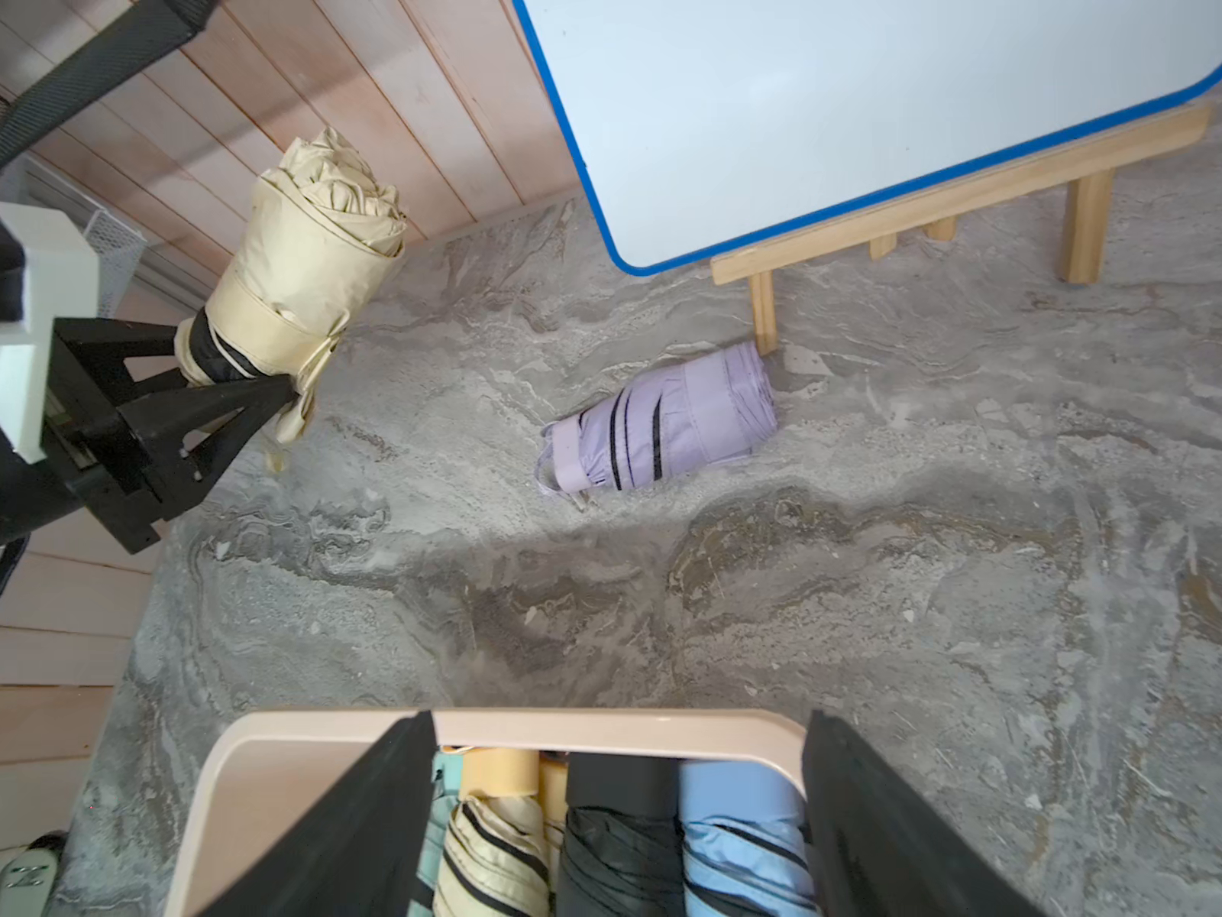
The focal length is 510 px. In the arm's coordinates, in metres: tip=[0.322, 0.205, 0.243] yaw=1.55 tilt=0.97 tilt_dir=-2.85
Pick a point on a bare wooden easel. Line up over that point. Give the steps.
Bare wooden easel: pixel (1082, 163)
Where the gripper would land: (732, 730)
Gap right in the image: about 0.174 m
Gap up in the image: about 0.227 m
Image right, in the arm's axes = (cos(yaw), sin(yaw)) = (cos(1.55), sin(1.55)) = (0.021, 1.000)
Image up, in the arm's axes = (-sin(yaw), cos(yaw)) = (-1.000, 0.021)
Move = gap right * image right + gap up * image up = 0.174 * (0.021, 1.000) + 0.227 * (-1.000, 0.021) = (-0.223, 0.179) m
Goal = tip + move = (0.322, 0.205) + (-0.223, 0.179) = (0.099, 0.384) m
Distance to move = sqrt((-0.223)^2 + 0.179^2) = 0.286 m
Lined up before the move (within 0.02 m)? 0.286 >= 0.02, so no
